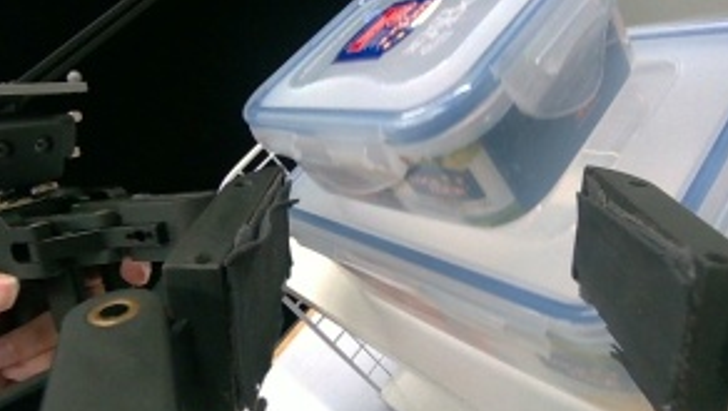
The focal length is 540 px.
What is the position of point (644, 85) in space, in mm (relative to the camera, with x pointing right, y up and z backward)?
(93, 39, -172)

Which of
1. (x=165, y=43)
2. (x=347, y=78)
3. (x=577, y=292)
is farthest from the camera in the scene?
(x=165, y=43)

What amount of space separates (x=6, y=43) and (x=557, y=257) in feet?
3.657

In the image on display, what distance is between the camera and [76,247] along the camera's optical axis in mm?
216

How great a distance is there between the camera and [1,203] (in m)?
0.253

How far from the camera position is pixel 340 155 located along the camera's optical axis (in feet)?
0.532

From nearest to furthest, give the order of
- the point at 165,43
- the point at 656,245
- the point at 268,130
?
the point at 656,245
the point at 268,130
the point at 165,43

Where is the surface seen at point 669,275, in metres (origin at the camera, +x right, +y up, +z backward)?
(0.041, -0.009, -0.071)

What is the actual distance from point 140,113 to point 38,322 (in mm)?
929

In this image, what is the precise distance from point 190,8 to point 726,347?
3.880ft

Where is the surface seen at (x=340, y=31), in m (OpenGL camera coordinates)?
(-0.009, 0.069, -0.212)

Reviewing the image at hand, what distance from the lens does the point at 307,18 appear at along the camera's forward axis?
123.5 cm

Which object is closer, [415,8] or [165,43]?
[415,8]

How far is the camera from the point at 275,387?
597 mm

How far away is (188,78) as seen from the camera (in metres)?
1.128

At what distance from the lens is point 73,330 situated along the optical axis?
0.065m

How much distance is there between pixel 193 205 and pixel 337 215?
5.6 centimetres

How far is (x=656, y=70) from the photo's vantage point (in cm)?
17.4

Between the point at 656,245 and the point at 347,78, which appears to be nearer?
the point at 656,245

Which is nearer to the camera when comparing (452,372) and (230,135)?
(452,372)

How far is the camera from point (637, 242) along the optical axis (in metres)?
0.079

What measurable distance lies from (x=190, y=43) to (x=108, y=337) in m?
1.154

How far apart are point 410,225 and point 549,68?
7.7 centimetres
